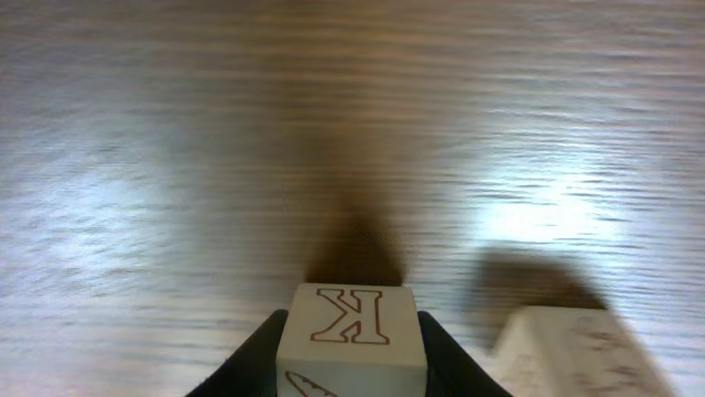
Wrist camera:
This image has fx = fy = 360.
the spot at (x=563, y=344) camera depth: 9 centimetres.
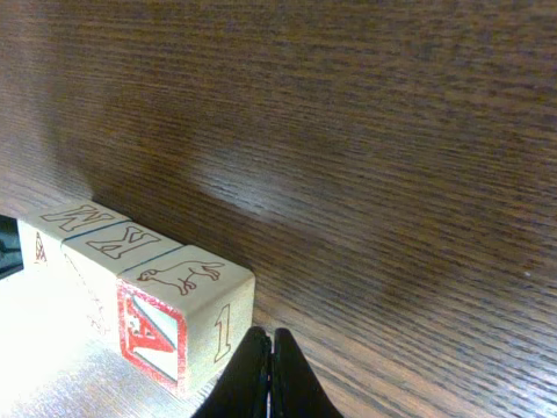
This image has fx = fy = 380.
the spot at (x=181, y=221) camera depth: 13 centimetres.
